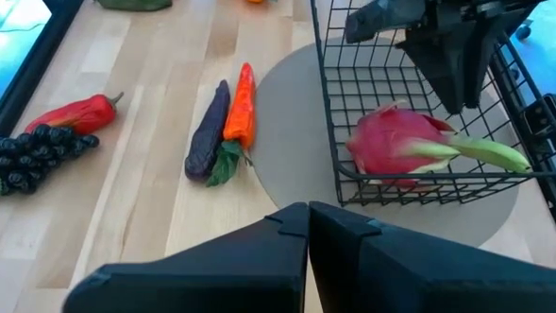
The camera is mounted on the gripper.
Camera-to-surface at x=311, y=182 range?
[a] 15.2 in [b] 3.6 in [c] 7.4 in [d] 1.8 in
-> [a]
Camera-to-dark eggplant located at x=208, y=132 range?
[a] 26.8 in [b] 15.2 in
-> [b]
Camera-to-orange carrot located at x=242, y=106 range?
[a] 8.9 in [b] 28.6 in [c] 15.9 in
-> [c]
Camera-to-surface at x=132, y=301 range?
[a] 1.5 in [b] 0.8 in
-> [a]
